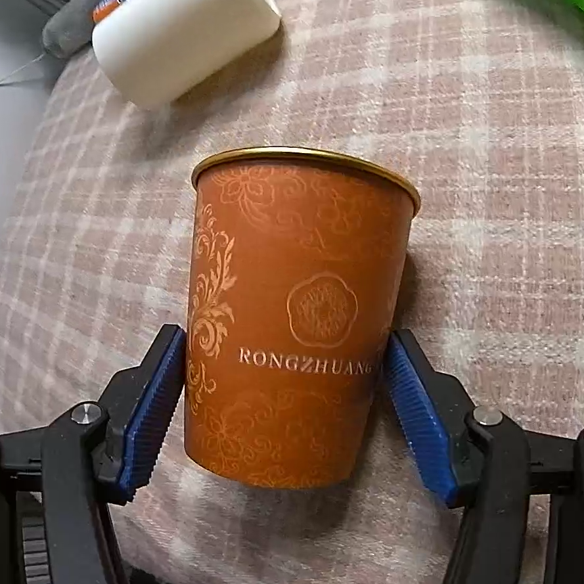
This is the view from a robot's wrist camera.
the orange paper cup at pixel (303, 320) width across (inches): 2.2
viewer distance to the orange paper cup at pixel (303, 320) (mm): 94
